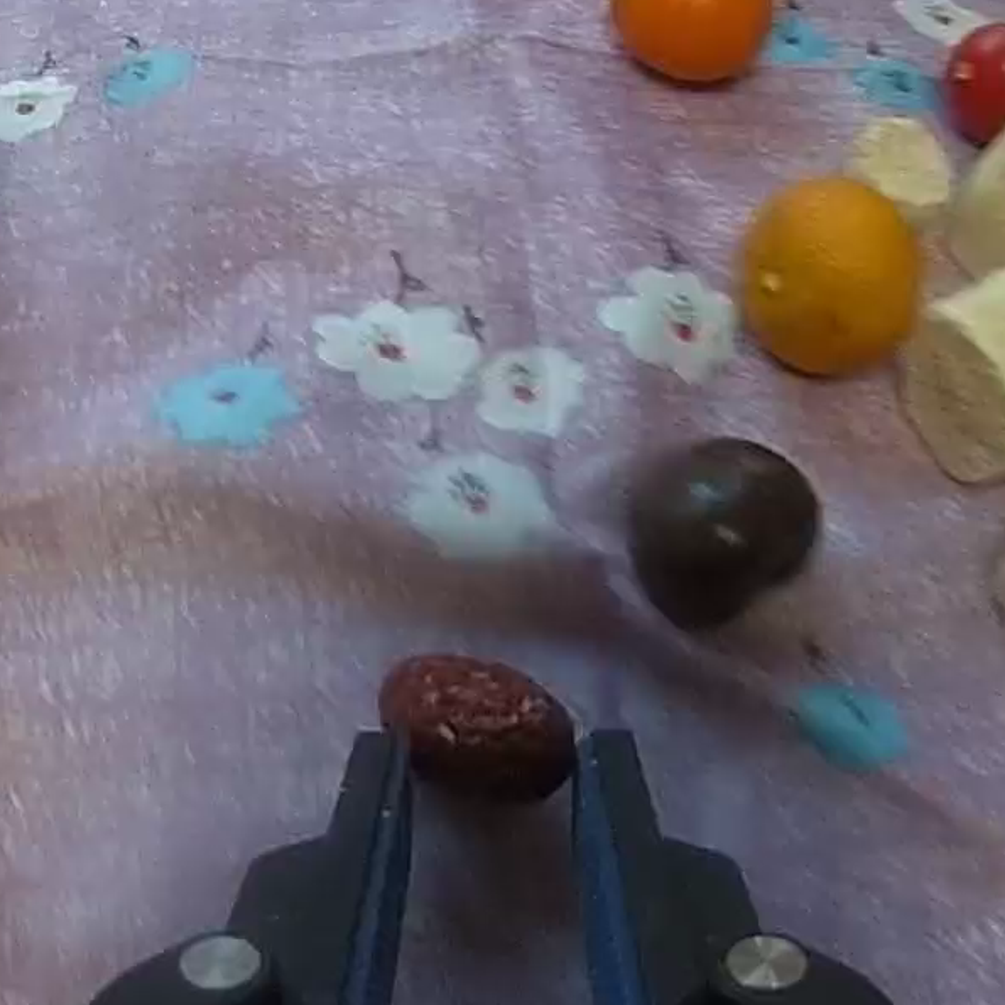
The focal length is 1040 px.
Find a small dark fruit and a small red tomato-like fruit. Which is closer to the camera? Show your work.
Small dark fruit: pixel (722, 524), depth ≈ 13.8 cm
Small red tomato-like fruit: pixel (1004, 66), depth ≈ 19.0 cm
Depths: 13.8 < 19.0
Answer: small dark fruit
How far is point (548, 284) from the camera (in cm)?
17.6
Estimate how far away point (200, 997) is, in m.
0.07
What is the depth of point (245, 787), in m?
0.14
